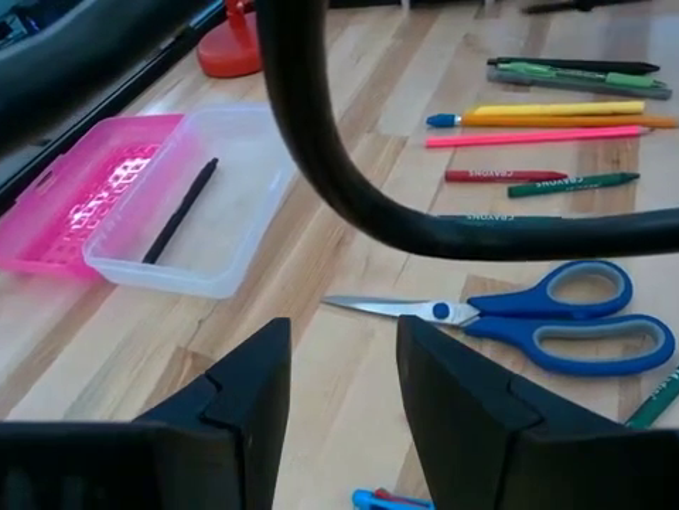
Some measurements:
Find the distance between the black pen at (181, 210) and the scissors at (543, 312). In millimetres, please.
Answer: 297 millimetres
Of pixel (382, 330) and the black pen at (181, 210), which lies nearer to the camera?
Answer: pixel (382, 330)
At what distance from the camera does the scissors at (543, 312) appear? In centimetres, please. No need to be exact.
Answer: 27 centimetres
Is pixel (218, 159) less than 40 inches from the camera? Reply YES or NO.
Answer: YES
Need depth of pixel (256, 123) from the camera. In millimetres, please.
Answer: 454 millimetres
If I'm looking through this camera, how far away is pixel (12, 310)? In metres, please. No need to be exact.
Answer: 0.37 metres
